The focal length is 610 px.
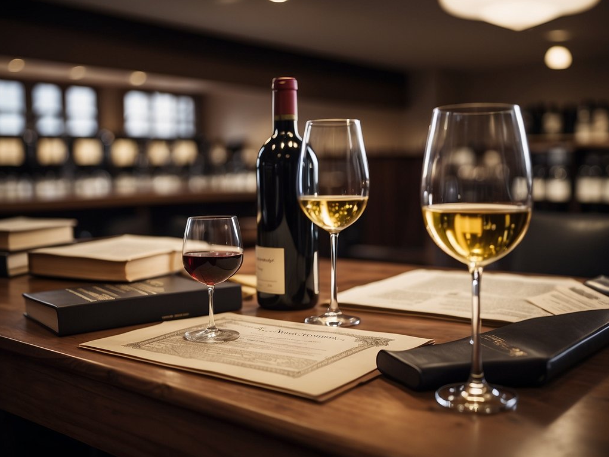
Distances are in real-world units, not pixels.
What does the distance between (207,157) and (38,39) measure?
3.37 m

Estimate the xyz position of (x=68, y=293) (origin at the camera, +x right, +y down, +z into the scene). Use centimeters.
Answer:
(-36, 10, 93)

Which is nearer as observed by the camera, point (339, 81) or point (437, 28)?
point (437, 28)

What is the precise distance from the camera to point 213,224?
82 cm

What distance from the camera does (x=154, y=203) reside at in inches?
173

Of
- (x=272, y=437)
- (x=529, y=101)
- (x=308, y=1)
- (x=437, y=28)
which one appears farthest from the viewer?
(x=529, y=101)

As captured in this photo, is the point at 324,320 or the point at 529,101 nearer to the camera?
the point at 324,320

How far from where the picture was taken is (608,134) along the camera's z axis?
5834 mm

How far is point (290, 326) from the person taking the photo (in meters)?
0.85

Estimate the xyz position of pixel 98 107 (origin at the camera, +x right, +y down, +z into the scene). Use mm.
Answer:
(-3794, -2220, 11264)

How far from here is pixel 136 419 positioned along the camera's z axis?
27.2 inches

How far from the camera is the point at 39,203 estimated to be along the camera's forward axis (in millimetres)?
3673

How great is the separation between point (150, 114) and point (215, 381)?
11869mm

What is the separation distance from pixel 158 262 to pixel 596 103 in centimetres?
749

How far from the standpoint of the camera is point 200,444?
2.06 feet

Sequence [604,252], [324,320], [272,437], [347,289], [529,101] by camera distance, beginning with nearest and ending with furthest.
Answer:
1. [272,437]
2. [324,320]
3. [347,289]
4. [604,252]
5. [529,101]

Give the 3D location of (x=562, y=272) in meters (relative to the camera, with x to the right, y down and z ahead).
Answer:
(0.74, 0.13, 1.76)

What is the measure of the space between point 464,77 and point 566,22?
3388 millimetres

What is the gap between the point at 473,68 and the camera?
829cm

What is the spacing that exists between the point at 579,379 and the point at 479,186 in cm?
24

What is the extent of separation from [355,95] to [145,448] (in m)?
6.68

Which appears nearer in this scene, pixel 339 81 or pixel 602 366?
pixel 602 366

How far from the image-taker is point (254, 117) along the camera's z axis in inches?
439
